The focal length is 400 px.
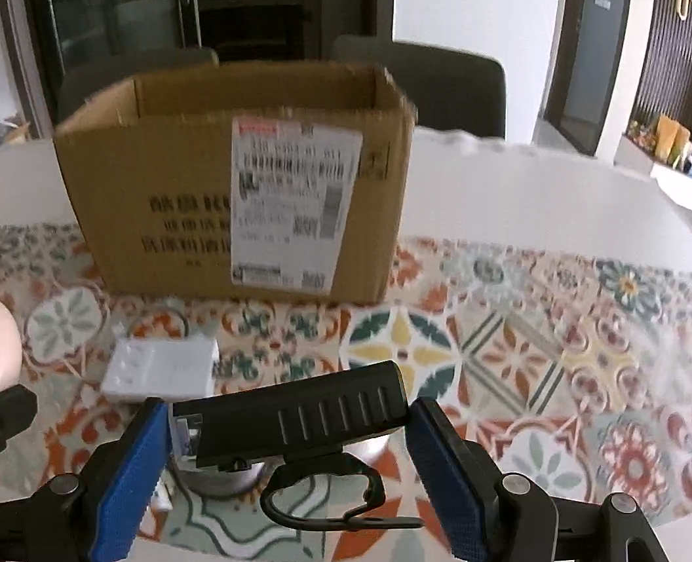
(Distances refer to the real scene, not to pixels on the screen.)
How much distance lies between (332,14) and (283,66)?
133.0 centimetres

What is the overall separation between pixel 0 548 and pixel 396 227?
261 millimetres

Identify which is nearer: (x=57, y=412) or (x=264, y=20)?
(x=57, y=412)

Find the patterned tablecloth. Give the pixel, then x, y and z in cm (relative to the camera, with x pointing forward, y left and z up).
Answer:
[545,345], at (30.2, -16.6, -5.1)

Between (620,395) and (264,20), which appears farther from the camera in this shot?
(264,20)

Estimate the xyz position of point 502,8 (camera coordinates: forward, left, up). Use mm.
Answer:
(1109, -586, 952)

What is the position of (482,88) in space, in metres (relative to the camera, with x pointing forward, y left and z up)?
(0.717, -0.285, 0.384)

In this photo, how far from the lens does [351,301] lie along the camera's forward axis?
31.9 centimetres

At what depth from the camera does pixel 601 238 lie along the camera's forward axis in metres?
0.434

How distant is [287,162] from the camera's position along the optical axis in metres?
0.230

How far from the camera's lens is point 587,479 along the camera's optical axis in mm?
216

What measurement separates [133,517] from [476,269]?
34.3 cm

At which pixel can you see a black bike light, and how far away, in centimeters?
[303, 420], 11.0 centimeters

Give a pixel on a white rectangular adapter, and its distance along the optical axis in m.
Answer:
[158, 368], 0.240 m

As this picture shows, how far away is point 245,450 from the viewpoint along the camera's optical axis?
104mm

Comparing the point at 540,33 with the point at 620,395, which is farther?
the point at 540,33

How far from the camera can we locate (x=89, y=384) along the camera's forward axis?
0.790ft

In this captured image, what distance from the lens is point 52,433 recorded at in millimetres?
206

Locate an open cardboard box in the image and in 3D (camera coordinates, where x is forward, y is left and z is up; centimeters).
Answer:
(230, 194), at (24.2, 7.1, 5.5)

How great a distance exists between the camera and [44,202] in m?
0.417

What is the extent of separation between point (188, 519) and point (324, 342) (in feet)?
0.505
